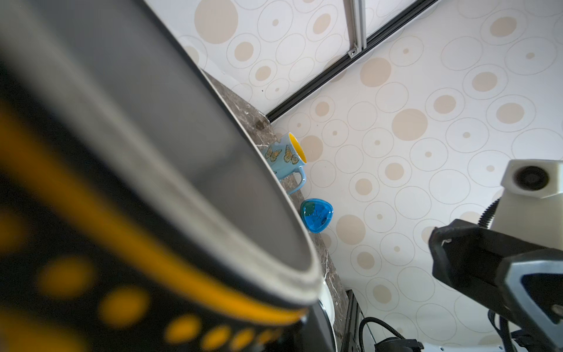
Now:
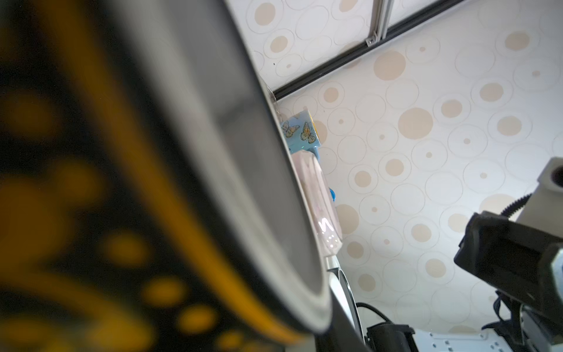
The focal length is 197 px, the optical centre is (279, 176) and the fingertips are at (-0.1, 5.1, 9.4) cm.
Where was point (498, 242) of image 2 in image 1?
[472, 251]
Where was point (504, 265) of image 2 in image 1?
[480, 276]
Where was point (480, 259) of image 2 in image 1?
[455, 271]
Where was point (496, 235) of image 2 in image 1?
[470, 244]
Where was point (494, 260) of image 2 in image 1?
[471, 271]
